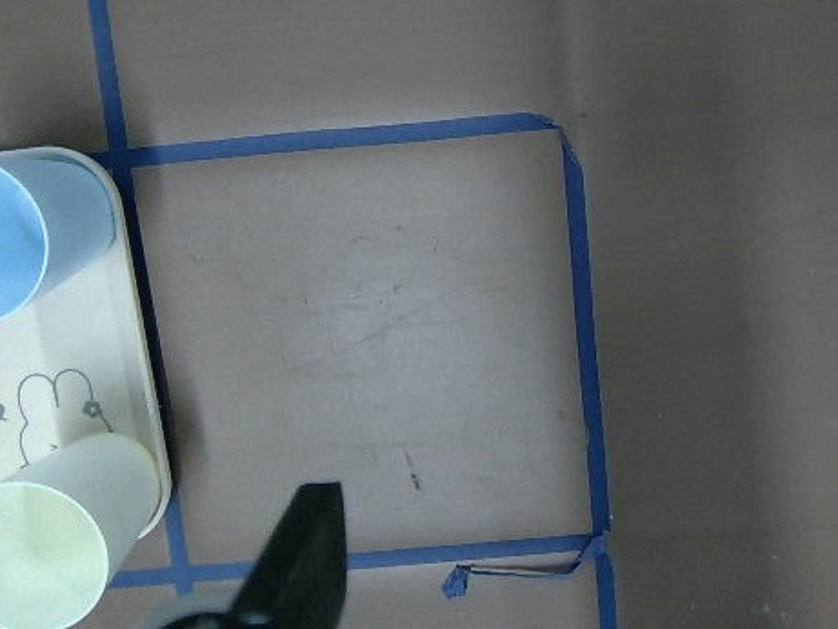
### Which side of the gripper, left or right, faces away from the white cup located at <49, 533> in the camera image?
right

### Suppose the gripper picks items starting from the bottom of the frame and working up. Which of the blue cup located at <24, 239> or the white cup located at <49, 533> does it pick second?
the blue cup

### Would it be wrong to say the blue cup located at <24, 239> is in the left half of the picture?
no

